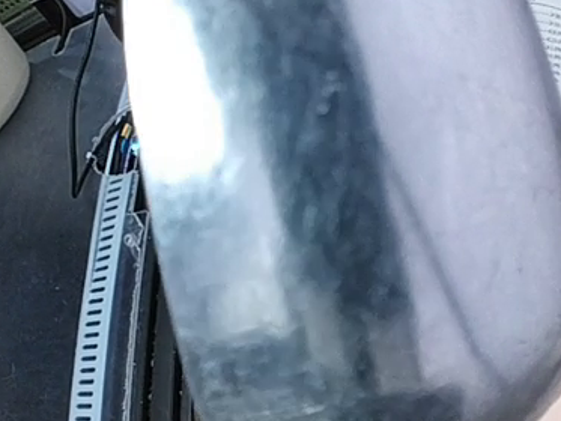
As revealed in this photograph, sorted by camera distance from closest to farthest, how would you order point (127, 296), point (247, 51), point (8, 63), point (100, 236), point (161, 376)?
point (247, 51) < point (161, 376) < point (127, 296) < point (100, 236) < point (8, 63)

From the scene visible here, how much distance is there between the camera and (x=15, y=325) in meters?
0.478

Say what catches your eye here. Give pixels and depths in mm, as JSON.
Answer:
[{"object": "scoop", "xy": [351, 170], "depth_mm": 52}]

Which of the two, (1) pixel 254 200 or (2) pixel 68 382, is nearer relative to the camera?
(1) pixel 254 200

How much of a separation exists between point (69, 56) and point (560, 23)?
0.661m

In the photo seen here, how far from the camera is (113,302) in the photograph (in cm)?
44.3

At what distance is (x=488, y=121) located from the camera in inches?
2.19

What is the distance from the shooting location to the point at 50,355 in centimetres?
44.1

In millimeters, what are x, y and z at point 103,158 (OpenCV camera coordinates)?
(-196, -56, 545)

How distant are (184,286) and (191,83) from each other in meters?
0.022

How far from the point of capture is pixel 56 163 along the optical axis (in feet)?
1.902

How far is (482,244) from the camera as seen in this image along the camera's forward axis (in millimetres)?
56

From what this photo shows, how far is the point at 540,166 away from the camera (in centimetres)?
5.8

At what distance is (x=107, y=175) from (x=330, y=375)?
1.679 ft

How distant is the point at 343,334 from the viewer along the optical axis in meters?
0.054

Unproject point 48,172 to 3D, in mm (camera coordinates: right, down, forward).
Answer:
(-278, -45, 576)

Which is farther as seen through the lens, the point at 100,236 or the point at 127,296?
the point at 100,236
